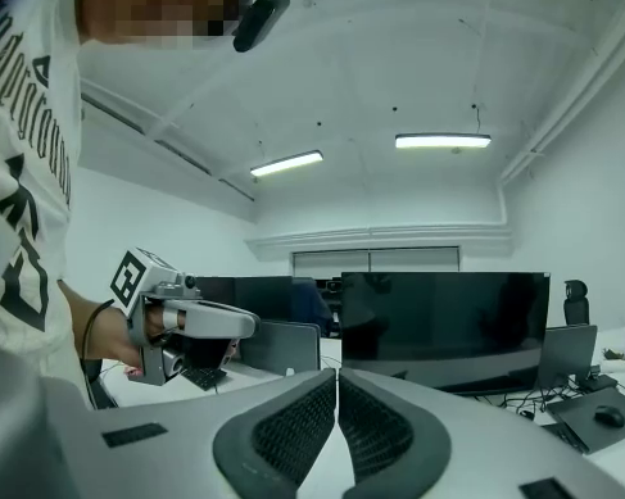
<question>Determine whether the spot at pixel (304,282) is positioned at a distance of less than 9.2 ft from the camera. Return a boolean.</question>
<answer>True</answer>
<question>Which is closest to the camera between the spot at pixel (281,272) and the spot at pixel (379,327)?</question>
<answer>The spot at pixel (379,327)</answer>
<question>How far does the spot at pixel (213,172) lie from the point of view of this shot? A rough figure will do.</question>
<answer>13 ft</answer>
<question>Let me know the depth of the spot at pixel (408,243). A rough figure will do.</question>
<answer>11 ft</answer>
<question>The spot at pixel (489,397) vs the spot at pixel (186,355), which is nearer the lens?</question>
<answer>The spot at pixel (186,355)</answer>
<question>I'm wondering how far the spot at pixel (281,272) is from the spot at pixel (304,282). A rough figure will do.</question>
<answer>10 ft</answer>
